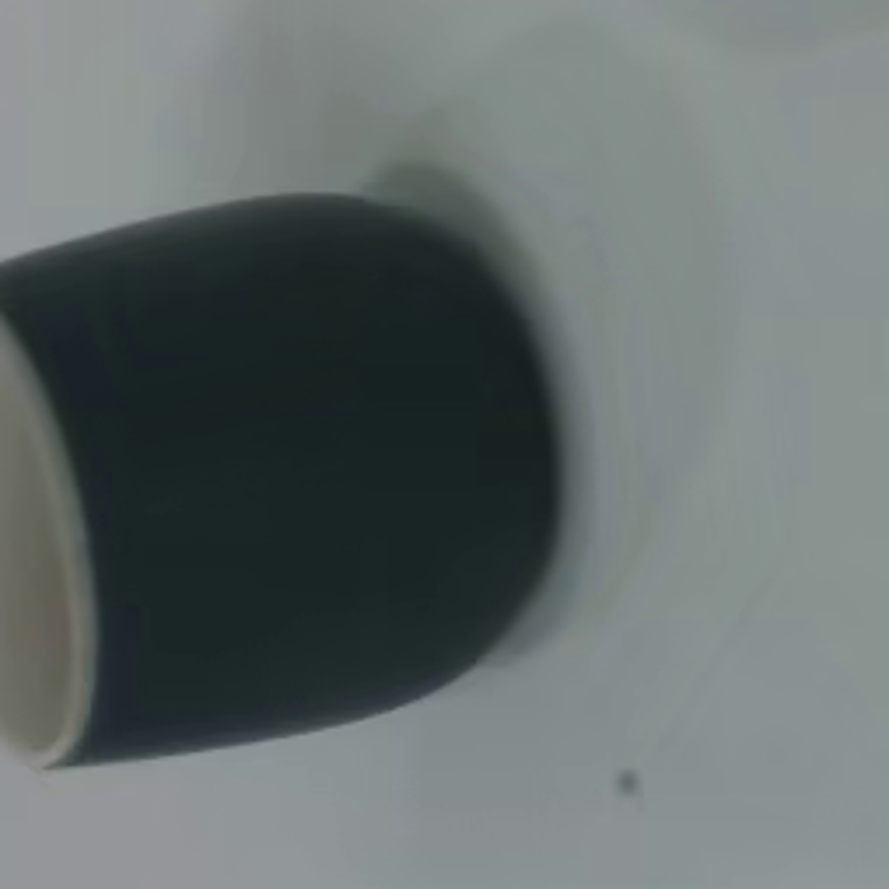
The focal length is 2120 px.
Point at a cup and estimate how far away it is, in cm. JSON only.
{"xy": [232, 449], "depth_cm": 32.3}
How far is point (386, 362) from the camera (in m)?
0.34
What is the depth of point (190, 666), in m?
0.33
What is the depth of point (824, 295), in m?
0.30
